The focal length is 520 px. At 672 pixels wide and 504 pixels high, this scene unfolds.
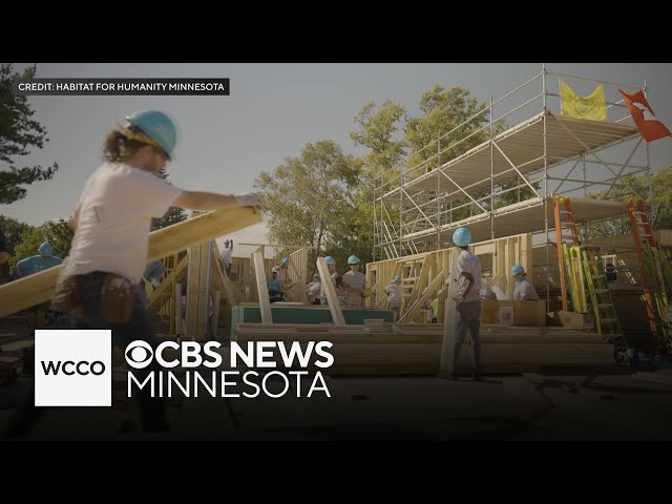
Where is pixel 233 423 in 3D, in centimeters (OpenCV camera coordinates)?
(-66, 111, 336)

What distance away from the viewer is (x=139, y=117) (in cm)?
227

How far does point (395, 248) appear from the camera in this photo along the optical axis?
64.0 ft

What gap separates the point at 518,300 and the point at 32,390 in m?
7.68

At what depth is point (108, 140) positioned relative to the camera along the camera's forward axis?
2359 millimetres

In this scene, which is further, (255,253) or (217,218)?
(255,253)

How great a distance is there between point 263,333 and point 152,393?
3088mm

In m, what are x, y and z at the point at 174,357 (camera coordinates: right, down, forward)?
(-1.07, 0.70, 3.46)

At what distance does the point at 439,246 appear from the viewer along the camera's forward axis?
1708 cm

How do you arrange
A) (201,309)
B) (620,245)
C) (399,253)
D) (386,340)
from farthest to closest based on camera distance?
(399,253) → (620,245) → (201,309) → (386,340)

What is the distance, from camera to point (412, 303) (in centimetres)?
1309

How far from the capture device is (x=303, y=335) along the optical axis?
563 centimetres

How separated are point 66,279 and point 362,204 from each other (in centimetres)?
1988

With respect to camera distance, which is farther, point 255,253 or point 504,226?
point 504,226

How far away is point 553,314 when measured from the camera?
8.73 meters

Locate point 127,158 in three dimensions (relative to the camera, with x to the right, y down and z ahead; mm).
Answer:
(-937, -422, 2346)

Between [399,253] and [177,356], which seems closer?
[177,356]

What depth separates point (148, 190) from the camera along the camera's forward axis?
2.22 meters

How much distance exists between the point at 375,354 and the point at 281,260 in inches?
424

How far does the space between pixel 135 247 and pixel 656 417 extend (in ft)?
13.3

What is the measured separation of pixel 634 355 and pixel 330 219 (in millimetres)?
10379

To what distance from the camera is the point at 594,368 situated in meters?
6.68

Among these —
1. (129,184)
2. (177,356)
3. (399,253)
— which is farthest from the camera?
(399,253)
